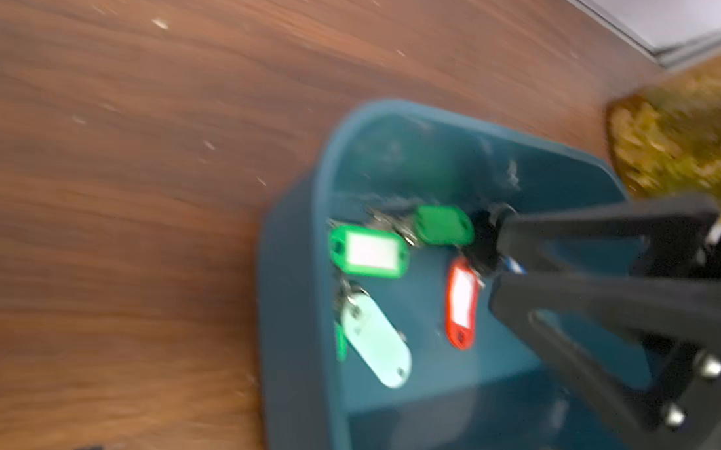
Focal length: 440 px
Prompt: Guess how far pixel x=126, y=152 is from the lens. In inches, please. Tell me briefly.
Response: Pixel x=126, y=152 sits about 6.4 inches away.

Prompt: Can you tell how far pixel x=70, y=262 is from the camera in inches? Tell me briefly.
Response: Around 5.6 inches.

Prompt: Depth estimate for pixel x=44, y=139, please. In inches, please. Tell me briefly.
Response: It's about 5.7 inches away.

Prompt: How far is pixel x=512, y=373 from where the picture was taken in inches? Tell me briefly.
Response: Approximately 11.3 inches.

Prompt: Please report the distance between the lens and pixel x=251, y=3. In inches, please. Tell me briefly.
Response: 8.6 inches or so.

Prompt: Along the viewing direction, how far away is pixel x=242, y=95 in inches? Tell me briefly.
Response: Approximately 8.0 inches.

